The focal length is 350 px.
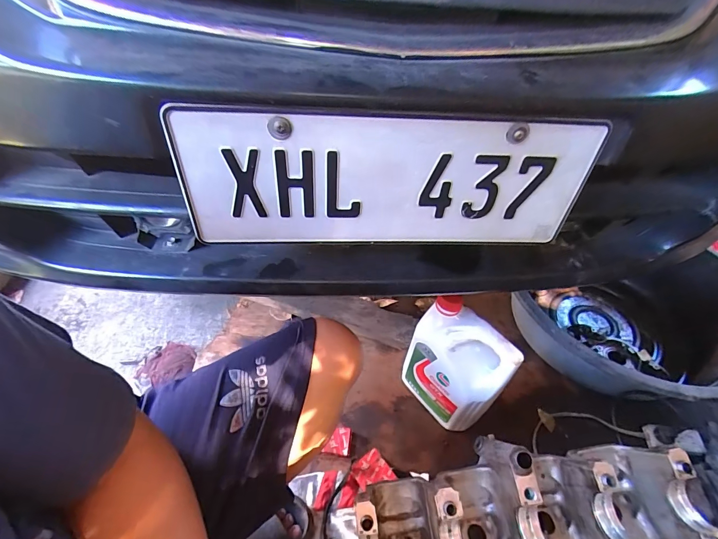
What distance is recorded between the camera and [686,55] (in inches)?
13.03

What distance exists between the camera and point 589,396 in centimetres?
79.9

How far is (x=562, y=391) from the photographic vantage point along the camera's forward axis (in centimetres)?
81.3

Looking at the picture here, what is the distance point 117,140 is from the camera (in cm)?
28.8

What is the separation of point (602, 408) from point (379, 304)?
1.790ft

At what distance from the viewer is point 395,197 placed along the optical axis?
35.3 cm

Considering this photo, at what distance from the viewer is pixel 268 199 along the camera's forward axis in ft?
1.12

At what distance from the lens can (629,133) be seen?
1.058 ft

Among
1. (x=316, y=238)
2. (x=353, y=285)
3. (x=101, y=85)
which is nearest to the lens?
(x=101, y=85)

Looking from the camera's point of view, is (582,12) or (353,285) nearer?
(582,12)

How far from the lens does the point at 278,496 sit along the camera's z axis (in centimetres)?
39.7

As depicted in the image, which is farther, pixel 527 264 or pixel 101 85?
pixel 527 264

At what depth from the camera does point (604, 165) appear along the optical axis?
1.124 ft

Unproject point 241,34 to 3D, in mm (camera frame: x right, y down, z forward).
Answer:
(-95, -191, 288)

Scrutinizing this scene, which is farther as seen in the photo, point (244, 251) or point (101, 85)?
point (244, 251)

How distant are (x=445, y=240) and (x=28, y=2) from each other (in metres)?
0.41

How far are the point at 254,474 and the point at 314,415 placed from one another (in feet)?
0.27

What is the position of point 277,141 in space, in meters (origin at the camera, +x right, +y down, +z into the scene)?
(-0.069, -0.110, 0.303)

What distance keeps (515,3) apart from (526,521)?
496 millimetres

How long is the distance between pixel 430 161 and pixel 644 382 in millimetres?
627

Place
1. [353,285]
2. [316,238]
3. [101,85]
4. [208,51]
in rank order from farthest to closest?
1. [353,285]
2. [316,238]
3. [208,51]
4. [101,85]

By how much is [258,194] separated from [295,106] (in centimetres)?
9.2

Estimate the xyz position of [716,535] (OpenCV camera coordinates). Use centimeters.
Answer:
(35.1, 26.0, 34.7)
